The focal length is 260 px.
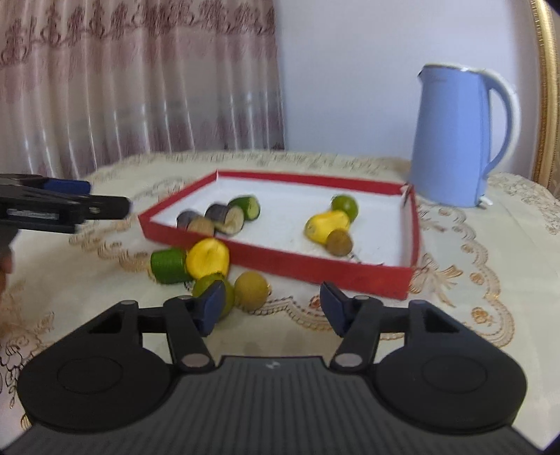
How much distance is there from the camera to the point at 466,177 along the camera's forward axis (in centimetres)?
33.0

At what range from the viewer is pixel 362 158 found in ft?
1.961

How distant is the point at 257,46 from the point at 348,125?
0.646 metres

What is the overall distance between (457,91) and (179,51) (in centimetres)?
105.1

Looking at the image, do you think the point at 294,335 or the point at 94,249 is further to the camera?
the point at 94,249

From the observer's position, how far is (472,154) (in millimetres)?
311

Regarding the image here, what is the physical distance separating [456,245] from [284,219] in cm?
22.6

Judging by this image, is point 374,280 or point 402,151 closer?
point 374,280

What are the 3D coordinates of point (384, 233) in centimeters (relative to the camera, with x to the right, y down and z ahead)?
(13.3, 1.2, 28.8)

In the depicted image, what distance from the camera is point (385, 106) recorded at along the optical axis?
3.128 ft

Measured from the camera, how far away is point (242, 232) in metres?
0.320

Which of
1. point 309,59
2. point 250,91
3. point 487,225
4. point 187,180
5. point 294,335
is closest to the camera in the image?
point 294,335

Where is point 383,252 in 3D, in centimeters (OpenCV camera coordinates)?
(11.8, 3.1, 26.0)

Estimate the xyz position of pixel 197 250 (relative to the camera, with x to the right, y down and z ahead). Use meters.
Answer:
(-0.069, 0.025, 0.233)

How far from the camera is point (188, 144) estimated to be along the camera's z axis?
1.092 m

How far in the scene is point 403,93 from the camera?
0.866 m

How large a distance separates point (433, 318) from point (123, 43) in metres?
1.216

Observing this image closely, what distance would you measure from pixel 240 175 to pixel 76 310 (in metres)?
0.325

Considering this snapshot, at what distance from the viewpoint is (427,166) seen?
14.68 inches

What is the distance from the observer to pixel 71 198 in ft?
0.463

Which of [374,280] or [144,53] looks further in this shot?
[144,53]

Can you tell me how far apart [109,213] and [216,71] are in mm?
1142

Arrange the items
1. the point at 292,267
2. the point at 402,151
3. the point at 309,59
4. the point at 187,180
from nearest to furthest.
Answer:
the point at 292,267
the point at 187,180
the point at 402,151
the point at 309,59
